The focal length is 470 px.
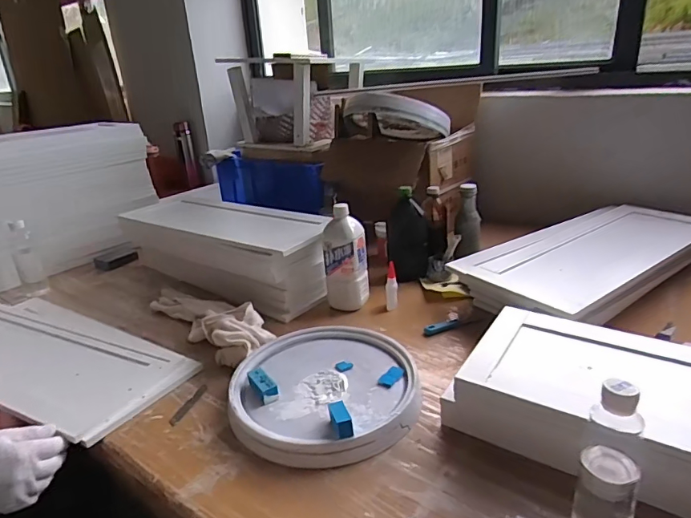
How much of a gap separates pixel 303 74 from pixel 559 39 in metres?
0.816

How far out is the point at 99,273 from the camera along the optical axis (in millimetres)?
1370

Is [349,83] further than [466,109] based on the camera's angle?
Yes

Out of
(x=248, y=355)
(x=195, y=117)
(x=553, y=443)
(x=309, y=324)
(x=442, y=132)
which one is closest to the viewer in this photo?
(x=553, y=443)

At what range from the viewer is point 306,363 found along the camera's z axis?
0.819 metres

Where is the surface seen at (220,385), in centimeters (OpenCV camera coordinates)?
(-21.8, 21.9, 81.9)

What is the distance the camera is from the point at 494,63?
1.631 meters

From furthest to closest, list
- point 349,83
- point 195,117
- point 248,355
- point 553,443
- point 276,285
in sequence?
point 195,117
point 349,83
point 276,285
point 248,355
point 553,443

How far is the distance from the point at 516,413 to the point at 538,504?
10.3 cm

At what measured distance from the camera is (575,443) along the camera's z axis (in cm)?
55.4

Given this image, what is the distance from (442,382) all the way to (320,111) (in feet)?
3.909

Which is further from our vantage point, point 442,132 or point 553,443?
point 442,132

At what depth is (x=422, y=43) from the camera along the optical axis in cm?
179.9

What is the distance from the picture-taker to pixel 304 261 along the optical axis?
45.19 inches

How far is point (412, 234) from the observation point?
1.174m

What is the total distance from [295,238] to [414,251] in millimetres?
300

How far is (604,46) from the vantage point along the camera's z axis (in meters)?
1.437

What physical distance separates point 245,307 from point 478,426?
49.8 centimetres

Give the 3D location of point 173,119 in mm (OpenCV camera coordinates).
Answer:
(-821, -664, 2255)

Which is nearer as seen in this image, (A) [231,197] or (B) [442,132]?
(B) [442,132]

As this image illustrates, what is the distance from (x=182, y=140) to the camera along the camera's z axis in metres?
2.158

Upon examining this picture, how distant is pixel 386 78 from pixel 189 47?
0.921 meters

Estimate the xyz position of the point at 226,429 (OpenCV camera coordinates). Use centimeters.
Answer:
(-17.9, 25.6, 71.0)
